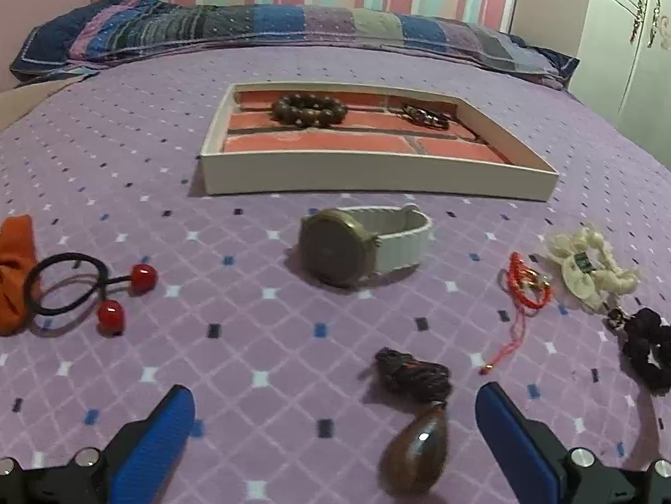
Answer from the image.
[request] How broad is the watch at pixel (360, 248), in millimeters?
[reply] 74 mm
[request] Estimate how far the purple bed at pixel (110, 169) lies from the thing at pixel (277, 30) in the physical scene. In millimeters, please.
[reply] 886 mm
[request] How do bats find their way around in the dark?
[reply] Many bats make high-pitched calls and listen for the echoes that bounce back.
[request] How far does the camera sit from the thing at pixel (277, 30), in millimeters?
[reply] 845 mm
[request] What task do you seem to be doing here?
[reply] Sorting or tidying small accessories, probably into a box.
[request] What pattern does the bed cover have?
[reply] It has a grid of crossing diagonal lines dotted with small dark, blue and white squares.
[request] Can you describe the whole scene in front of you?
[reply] I'm looking across a bed with a purple patterned cover, where a watch, hair ties and other small accessories are spread out. Behind them is a shallow white-sided box with a reddish inside holding a couple of bracelet-like items. Folded striped fabric lies at the far end, and a pale cupboard stands on the right.
